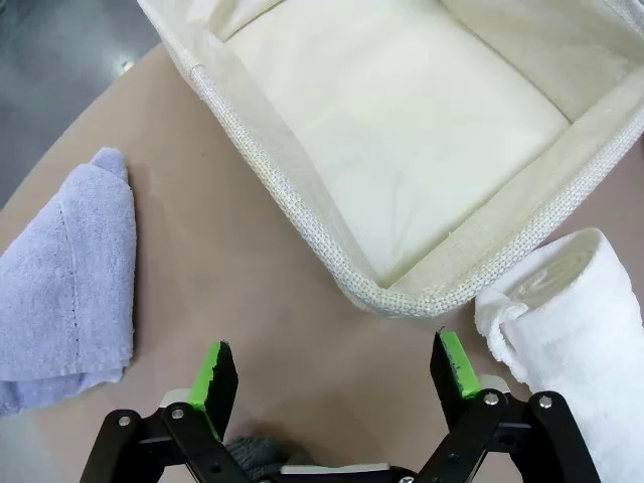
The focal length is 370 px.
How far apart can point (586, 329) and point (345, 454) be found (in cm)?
17.7

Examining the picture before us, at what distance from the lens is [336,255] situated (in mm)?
111

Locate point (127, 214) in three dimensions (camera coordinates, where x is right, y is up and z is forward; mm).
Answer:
(-148, 24, 252)

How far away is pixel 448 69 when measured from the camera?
0.243m

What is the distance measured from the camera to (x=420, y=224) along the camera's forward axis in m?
0.233

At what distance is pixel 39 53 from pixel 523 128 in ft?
8.546

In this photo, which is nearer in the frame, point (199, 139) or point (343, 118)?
point (343, 118)

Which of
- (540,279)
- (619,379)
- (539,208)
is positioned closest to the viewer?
(539,208)

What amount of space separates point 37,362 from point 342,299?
21.2 cm

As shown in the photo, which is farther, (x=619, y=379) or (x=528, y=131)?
(x=528, y=131)

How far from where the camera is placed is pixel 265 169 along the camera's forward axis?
0.396ft

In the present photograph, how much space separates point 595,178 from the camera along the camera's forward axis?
0.100 metres

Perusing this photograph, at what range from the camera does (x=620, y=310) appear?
141mm

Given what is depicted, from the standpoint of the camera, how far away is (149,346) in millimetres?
260

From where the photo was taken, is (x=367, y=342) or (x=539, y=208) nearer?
(x=539, y=208)

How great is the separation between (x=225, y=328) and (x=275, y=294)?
4.5 cm

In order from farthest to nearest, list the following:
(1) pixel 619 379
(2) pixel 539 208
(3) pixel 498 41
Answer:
(3) pixel 498 41 → (1) pixel 619 379 → (2) pixel 539 208

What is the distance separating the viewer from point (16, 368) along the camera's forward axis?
0.526ft

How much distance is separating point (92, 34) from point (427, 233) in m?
2.153

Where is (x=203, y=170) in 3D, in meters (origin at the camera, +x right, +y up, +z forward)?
(-0.090, 0.058, 0.268)

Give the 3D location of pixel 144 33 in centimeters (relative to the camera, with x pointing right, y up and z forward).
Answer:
(-84.2, 101.5, 139.3)

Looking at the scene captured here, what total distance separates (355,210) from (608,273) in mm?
161

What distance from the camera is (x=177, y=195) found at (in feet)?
0.884
